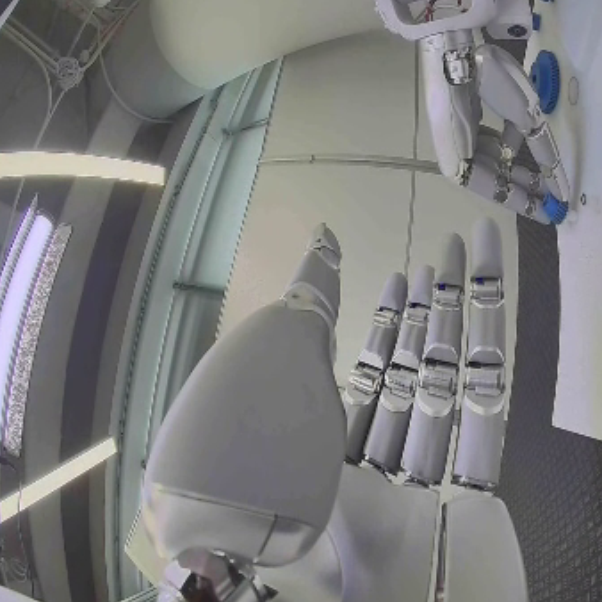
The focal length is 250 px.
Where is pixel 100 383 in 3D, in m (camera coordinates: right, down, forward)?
(-1.674, 0.513, 1.565)

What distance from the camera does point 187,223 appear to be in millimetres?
1944

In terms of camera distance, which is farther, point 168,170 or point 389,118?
point 168,170

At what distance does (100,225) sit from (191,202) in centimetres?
82.4

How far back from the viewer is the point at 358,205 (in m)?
1.05

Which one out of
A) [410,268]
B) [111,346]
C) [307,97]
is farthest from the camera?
[111,346]

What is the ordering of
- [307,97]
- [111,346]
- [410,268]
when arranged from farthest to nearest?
[111,346] → [307,97] → [410,268]

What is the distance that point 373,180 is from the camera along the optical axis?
40.89 inches

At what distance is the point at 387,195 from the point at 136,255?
176.3 cm

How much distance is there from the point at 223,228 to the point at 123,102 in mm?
1294

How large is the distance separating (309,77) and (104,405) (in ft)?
7.95

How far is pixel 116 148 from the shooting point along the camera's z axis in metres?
1.65

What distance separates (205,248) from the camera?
6.248 feet

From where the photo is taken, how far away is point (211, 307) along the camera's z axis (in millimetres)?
1738

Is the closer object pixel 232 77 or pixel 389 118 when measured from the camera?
pixel 389 118

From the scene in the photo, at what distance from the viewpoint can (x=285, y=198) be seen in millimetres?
1229

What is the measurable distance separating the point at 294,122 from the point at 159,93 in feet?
4.05

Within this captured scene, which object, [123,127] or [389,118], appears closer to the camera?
[389,118]

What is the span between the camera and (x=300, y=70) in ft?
4.50

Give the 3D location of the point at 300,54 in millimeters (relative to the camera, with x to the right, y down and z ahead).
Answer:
(-22, -1410, 1407)

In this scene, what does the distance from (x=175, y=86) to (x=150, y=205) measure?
2.582ft

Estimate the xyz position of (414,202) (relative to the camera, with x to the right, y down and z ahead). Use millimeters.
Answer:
(479, -347, 940)

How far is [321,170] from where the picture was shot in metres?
1.17
